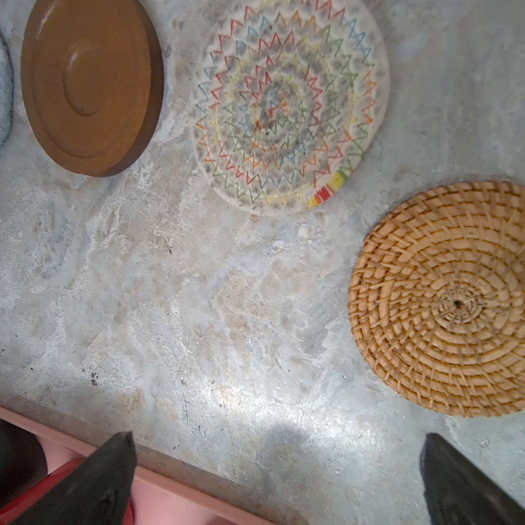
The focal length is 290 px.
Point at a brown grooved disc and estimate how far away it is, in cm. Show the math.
Position in the image: (482, 287)
Opposite edges: (482, 182), (482, 415)
Apparent size = 415 - 182 = 233 px
Physical size ≈ 10.4 cm
Depth = focal length * physical size / apparent size = 290 * 10.4 / 233 = 12.9 cm
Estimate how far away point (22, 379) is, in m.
0.28
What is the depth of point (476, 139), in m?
0.13
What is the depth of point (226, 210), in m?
0.18
